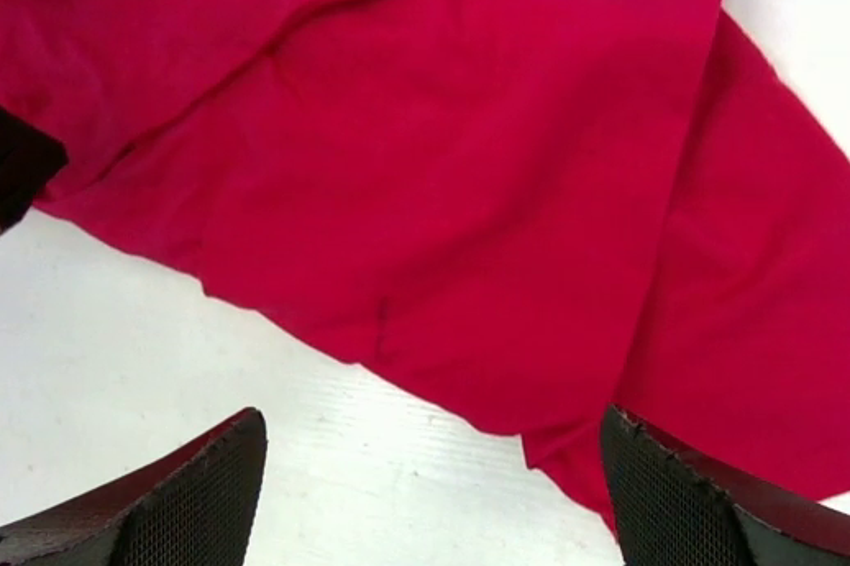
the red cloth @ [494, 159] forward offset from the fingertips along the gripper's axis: 16.7cm
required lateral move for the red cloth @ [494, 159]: right
